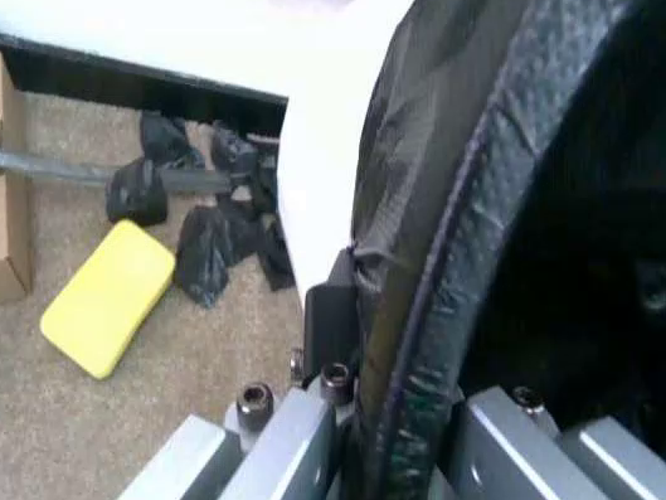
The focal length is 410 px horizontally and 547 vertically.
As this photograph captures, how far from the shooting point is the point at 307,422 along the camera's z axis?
79mm

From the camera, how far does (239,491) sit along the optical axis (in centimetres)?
6.5

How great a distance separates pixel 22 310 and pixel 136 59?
234mm

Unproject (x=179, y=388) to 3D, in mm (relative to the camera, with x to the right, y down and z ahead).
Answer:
(-151, 103, 395)

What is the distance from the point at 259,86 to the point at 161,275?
0.212 metres

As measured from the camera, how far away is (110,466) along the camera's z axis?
35.0 centimetres

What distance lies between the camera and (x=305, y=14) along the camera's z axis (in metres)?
0.450

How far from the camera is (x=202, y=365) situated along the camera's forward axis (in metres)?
0.411

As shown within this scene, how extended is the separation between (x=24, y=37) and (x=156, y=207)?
7.68 inches

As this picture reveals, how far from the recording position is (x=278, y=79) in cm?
50.2

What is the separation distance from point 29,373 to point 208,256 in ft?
0.597

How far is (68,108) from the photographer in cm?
47.8

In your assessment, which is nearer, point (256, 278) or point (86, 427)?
point (86, 427)

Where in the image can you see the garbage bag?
(452,258)

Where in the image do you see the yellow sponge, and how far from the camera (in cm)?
[111, 296], 38.1 cm

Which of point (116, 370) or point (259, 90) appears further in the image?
point (259, 90)

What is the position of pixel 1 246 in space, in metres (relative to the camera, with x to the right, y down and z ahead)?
(-0.283, -0.002, 0.341)

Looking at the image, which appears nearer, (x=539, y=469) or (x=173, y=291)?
(x=539, y=469)

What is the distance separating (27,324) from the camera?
1.223ft
